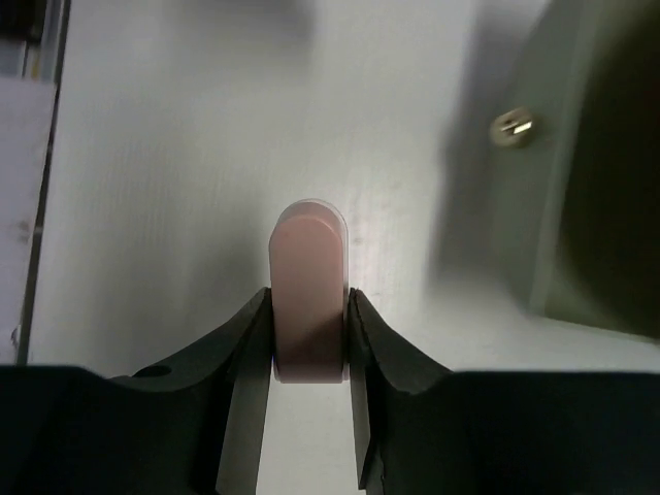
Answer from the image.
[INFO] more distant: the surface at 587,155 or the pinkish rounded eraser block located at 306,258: surface at 587,155
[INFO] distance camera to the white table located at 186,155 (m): 0.268
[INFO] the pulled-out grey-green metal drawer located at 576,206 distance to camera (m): 0.278
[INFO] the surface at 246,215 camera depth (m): 0.273
